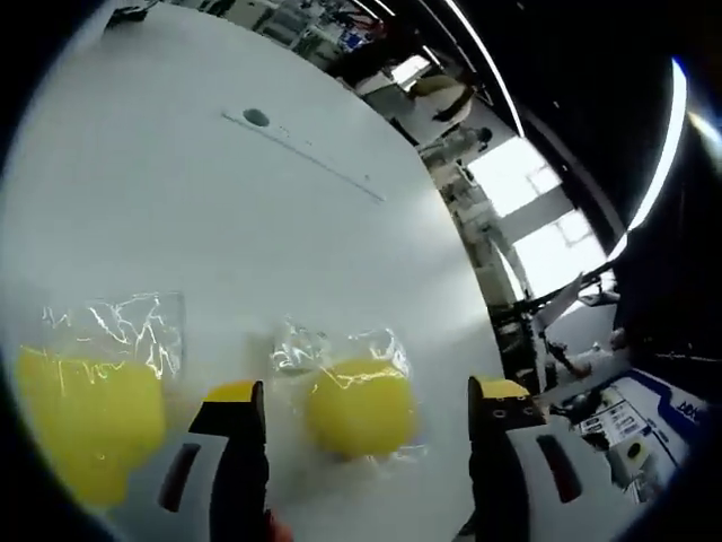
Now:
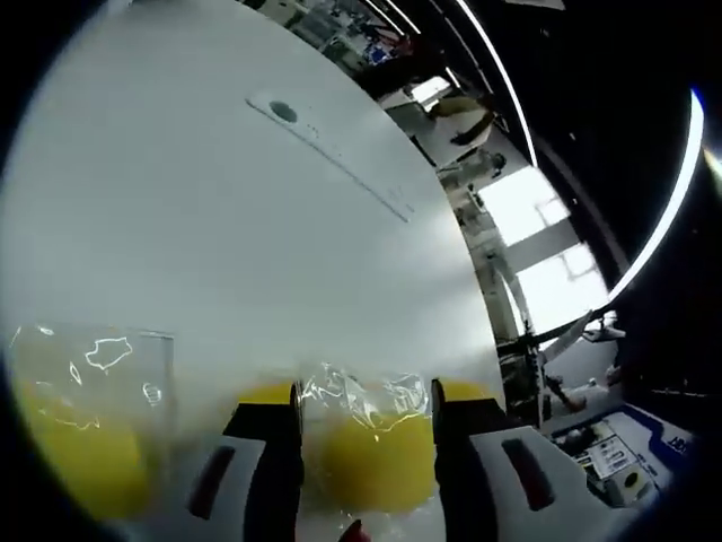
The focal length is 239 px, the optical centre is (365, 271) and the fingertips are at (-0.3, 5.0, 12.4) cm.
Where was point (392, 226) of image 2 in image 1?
[373, 211]
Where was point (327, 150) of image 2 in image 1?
[301, 147]
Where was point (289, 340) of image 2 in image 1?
[279, 306]
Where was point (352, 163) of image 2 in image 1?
[327, 155]
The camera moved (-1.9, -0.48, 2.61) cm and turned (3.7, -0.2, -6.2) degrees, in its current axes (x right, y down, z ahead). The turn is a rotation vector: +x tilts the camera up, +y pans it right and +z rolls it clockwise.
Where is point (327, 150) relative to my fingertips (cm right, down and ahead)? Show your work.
Match in image 1: (301, 147)
Lens distortion: too large to triangulate
Depth by eye ≈ 26.4 cm
Right of the camera ≈ -4.7 cm
Down from the camera ≈ -14.7 cm
From the fingertips = (right, down, depth) − fingertips = (-4.7, -14.7, 26.4) − (-0.3, 5.0, 12.4) = (-4.4, -19.7, 14.0) cm
Between the fingers? no
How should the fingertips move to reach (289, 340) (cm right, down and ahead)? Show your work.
Match in image 1: (279, 306)
Lens distortion: too large to triangulate
Depth by eye ≈ 13.3 cm
Right of the camera ≈ -4.6 cm
Down from the camera ≈ 4.1 cm
From the fingertips = (right, down, depth) − fingertips = (-4.6, 4.1, 13.3) − (-0.3, 5.0, 12.4) = (-4.3, -0.9, 0.9) cm
Between the fingers? maybe
